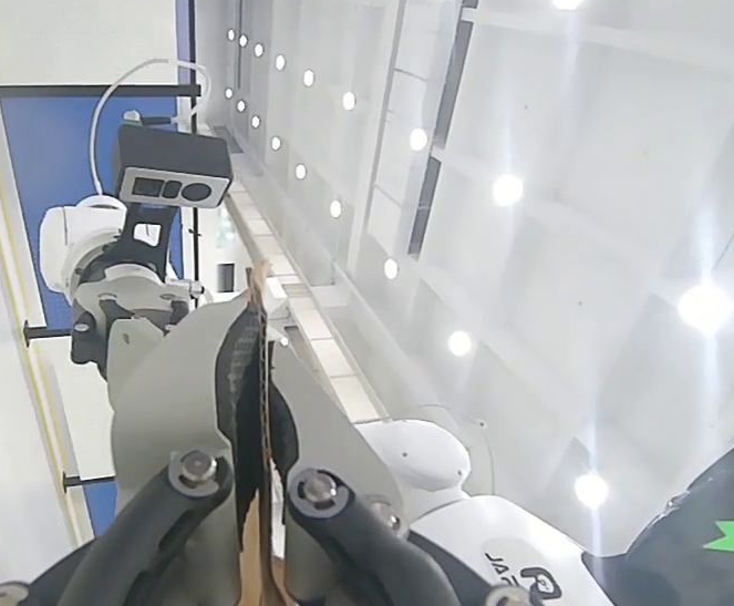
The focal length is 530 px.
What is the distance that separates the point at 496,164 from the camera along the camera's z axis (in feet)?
17.83

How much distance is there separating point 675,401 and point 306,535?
4.92 meters

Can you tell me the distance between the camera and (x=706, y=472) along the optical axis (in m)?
0.61

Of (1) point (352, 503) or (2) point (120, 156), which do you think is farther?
(2) point (120, 156)

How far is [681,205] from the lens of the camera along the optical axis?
165.49 inches

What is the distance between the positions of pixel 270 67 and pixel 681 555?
28.168ft

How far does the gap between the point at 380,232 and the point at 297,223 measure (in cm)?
165.6

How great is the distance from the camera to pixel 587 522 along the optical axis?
4.85 meters

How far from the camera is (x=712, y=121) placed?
13.149ft

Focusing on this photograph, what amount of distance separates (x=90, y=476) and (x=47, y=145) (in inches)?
109.03

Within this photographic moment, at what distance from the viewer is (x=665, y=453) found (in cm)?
440.9

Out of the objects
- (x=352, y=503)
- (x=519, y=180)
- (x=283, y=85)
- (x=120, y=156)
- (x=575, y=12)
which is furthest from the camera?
(x=283, y=85)

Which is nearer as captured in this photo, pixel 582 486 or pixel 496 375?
pixel 582 486

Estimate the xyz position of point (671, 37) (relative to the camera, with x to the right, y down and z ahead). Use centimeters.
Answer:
(206.8, -181.4, 409.5)

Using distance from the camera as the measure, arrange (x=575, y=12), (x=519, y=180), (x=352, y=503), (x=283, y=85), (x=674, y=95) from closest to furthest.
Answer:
1. (x=352, y=503)
2. (x=674, y=95)
3. (x=575, y=12)
4. (x=519, y=180)
5. (x=283, y=85)

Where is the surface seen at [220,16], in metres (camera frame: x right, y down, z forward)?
(-2.084, -4.138, 7.638)

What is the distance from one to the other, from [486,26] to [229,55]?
4223 millimetres

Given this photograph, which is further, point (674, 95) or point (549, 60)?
point (549, 60)

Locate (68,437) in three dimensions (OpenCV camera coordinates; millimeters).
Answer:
(-2373, 1063, 3820)

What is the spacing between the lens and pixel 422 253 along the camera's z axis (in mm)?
6335

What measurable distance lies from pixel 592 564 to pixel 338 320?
6.62m

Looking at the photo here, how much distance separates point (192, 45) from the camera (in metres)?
2.80

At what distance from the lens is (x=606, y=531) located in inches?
185.43
